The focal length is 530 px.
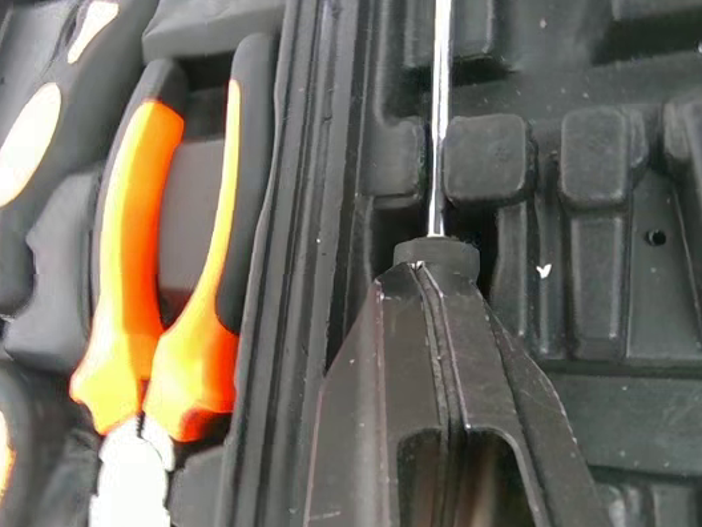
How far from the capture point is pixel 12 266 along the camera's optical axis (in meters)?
0.153

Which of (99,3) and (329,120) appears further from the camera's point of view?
(99,3)

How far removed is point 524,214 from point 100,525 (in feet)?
0.381

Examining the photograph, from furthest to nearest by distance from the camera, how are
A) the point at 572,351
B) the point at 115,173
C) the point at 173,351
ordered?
the point at 115,173 → the point at 173,351 → the point at 572,351

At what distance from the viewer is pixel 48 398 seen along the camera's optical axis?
0.140m

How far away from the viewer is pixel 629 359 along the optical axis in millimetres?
94

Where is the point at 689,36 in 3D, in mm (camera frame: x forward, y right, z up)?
(107, 72, 48)

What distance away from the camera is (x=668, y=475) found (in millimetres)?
91

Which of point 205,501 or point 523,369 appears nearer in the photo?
point 523,369

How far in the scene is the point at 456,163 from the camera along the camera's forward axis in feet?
0.355

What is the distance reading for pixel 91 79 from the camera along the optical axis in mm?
158

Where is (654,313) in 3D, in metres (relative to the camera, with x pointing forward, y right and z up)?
(0.093, 0.055, -0.009)

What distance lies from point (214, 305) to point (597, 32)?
10.6cm

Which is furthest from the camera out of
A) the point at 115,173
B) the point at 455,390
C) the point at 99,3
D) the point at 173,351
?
the point at 99,3

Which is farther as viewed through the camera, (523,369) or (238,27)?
(238,27)

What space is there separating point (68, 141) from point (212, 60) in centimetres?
4.8

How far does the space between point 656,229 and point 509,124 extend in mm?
35

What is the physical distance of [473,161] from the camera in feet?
0.350

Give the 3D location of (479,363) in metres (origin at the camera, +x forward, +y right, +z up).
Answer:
(0.067, 0.016, -0.013)

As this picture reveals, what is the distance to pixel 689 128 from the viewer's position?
9.2 cm

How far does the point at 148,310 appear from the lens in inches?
5.28

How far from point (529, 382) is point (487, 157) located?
5.3cm

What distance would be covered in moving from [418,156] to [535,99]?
3.5cm
